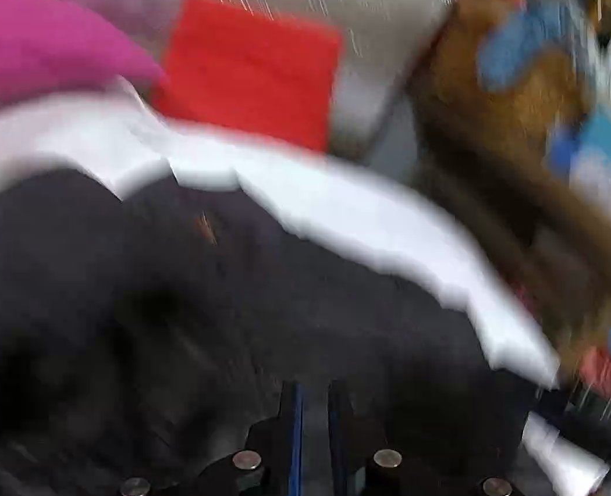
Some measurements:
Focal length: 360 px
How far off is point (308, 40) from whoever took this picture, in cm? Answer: 76.7
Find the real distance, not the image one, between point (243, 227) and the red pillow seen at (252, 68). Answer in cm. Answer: 50.1
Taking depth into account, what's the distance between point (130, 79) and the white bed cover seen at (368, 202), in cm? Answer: 45.6
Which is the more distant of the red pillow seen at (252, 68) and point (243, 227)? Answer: red pillow seen at (252, 68)
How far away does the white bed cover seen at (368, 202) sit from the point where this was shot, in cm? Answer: 65.9
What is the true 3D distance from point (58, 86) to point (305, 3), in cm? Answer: 65.7
